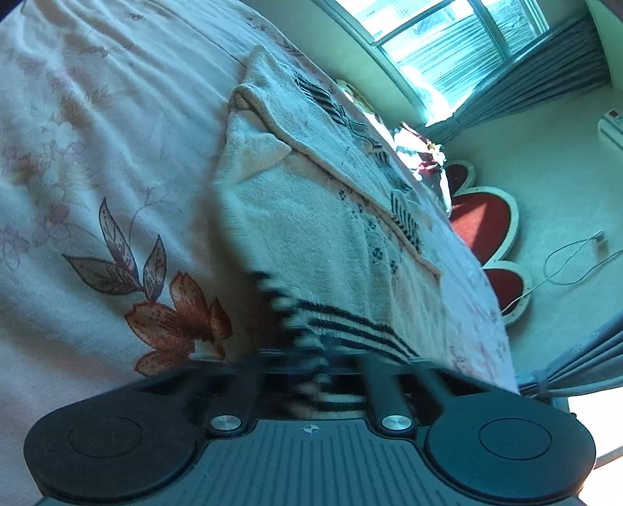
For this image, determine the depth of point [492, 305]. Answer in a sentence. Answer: The camera is 35.1 in from point [492, 305].
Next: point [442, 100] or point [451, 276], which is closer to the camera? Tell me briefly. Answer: Should be point [451, 276].
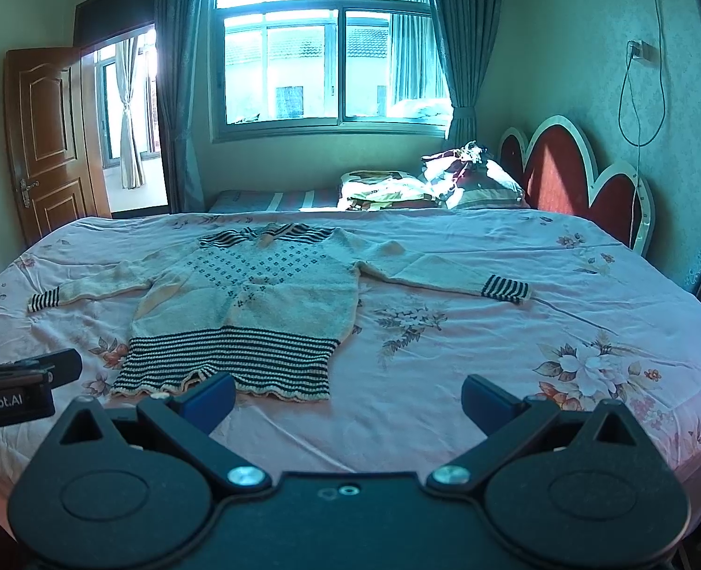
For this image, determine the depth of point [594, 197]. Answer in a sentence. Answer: The camera is 52.3 in from point [594, 197].
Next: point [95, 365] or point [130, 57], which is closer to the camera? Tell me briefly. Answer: Should be point [95, 365].
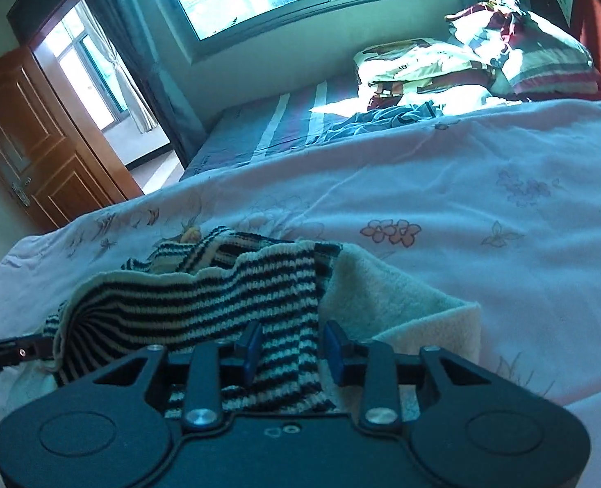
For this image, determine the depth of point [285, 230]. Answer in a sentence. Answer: The camera is 9.5 in from point [285, 230].
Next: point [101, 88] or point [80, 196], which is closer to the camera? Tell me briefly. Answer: Should be point [80, 196].
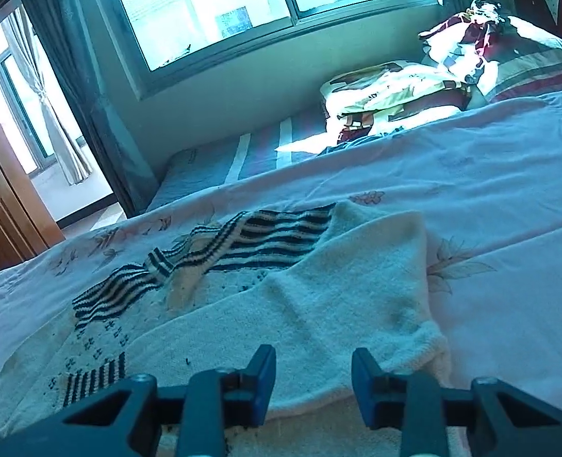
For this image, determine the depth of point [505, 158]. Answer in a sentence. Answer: The camera is 15.0 in from point [505, 158].
